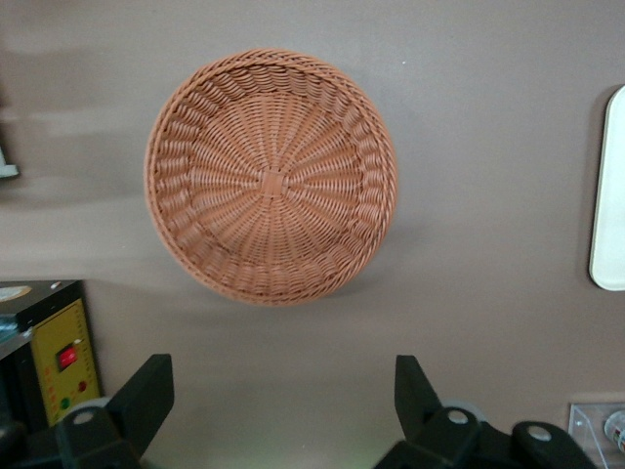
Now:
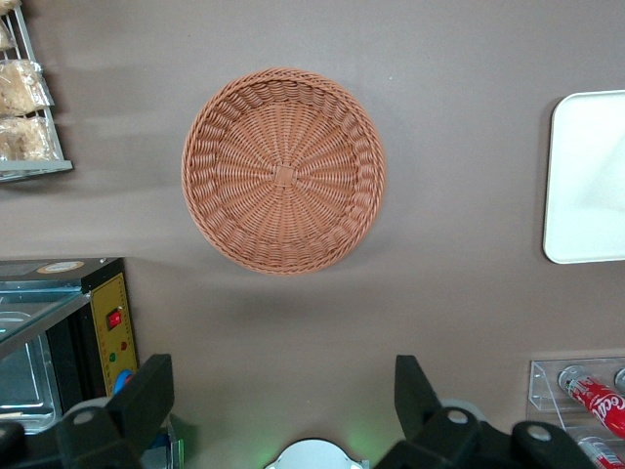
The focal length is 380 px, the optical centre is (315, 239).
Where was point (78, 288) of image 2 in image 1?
[13, 326]
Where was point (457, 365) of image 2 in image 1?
[481, 408]
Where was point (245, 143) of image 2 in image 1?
[224, 143]
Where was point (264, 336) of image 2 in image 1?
[251, 372]
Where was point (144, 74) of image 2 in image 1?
[100, 59]
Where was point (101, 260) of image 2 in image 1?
[53, 284]
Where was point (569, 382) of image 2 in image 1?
[619, 433]
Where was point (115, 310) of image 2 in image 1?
[70, 345]
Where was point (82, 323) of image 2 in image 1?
[19, 370]
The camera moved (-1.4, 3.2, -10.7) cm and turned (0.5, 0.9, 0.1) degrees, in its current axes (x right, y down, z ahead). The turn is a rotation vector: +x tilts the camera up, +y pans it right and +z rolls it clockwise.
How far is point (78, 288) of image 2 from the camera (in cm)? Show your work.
Match in image 1: (13, 326)
Lens distortion: small
Corrected for the turn = (13, 326) rotated by (-0.5, -0.9, -0.1) degrees = (3, 331)
Parallax in x = 3 − 78 = -75 px
Pixels from centre = 3 − 315 = -312 px
Depth = (focal length × move right − pixels from centre × move ahead) / parallax = (380 × (-1.4) − (-312) × (-10.7)) / (-75) = (-532 − 3338.4) / (-75) = -3870.4 / (-75) = 51.6 cm
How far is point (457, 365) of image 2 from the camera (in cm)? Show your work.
Match in image 1: (481, 408)
Lens distortion: small
Corrected for the turn = (481, 408) rotated by (-0.5, -0.9, -0.1) degrees = (475, 411)
Parallax in y = 411 − 365 = 46 px
Pixels from centre = 411 − 239 = 172 px
Depth = (focal length × move down − pixels from centre × move ahead) / parallax = (380 × 3.2 − 172 × (-10.7)) / 46 = (1216 − (-1840.4)) / 46 = 3056.4 / 46 = 66.4 cm
